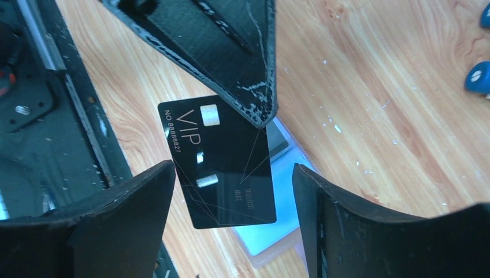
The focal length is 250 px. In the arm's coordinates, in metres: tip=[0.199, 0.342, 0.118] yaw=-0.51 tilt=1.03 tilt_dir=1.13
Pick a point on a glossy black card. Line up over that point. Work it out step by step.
Glossy black card: pixel (218, 146)
Spot straight below the gripper: (232, 167)
Gap right in the picture: about -0.004 m
Gap up in the picture: about 0.010 m
Picture right, in the arm's axes = (cos(yaw), sin(yaw)) = (cos(-0.51), sin(-0.51)) = (0.873, -0.488)
Picture up, in the arm's axes = (-sin(yaw), cos(yaw)) = (0.488, 0.873)
Move = gap right * picture right + gap up * picture up = -0.004 * (0.873, -0.488) + 0.010 * (0.488, 0.873) = (0.001, 0.011) m
Goal = tip + move = (0.199, 0.342) + (0.001, 0.011) = (0.200, 0.353) m
Distance to move = sqrt(0.001^2 + 0.011^2) = 0.011 m
Lined up to begin with (within 0.02 m)? 0.011 < 0.02, so yes
